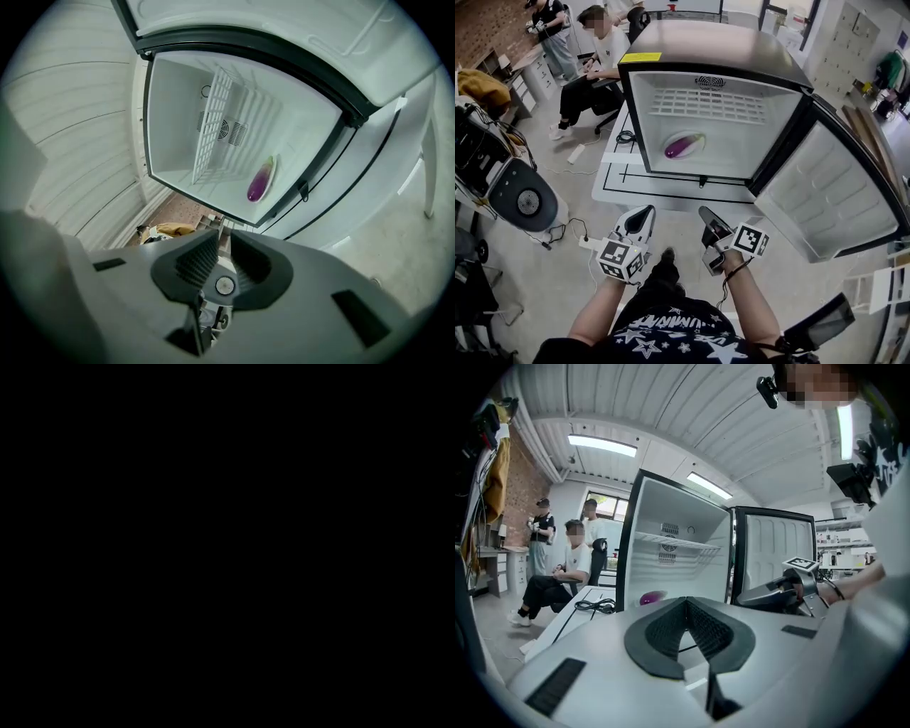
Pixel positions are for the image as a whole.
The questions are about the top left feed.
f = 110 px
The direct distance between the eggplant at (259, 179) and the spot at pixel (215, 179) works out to 7.1 inches.
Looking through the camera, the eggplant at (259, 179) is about 13.7 inches away.
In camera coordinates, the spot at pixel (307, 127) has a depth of 8.8 inches.
